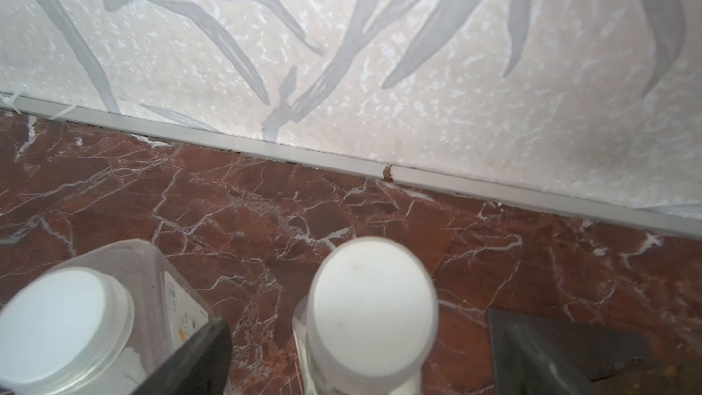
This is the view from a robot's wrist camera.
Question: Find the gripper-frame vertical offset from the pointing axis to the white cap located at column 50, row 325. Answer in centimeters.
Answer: down by 2.1

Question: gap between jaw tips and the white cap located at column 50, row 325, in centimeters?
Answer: 12.0

